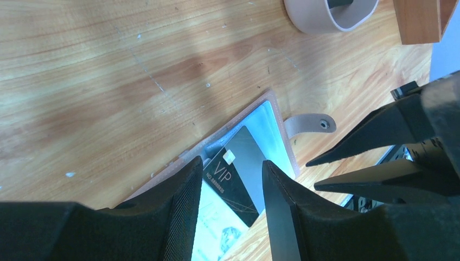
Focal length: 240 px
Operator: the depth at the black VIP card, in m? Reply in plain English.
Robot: The image puts the black VIP card at a depth of 0.188 m.
